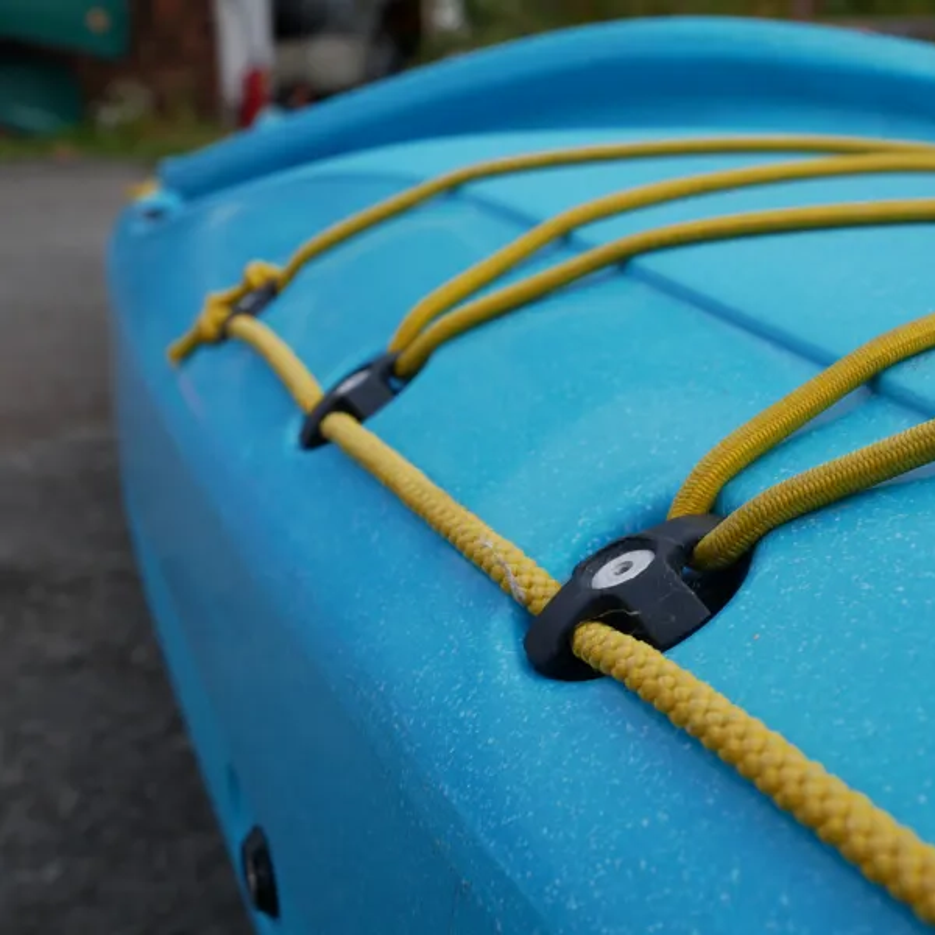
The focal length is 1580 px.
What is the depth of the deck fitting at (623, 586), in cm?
24.8
